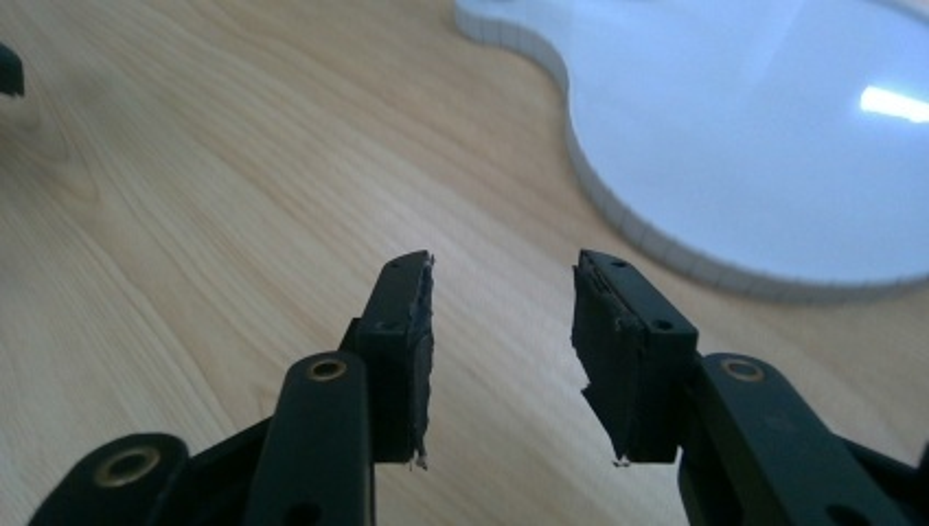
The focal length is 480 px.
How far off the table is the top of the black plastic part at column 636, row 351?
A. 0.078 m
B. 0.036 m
A
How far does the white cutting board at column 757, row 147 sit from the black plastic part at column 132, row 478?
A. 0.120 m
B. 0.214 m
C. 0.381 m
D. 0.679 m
B
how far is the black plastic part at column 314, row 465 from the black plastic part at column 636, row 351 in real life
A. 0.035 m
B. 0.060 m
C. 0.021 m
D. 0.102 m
B
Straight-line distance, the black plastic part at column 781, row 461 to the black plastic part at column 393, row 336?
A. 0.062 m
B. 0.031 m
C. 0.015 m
A
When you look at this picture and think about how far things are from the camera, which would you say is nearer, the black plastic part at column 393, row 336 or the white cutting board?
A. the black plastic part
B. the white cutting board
A
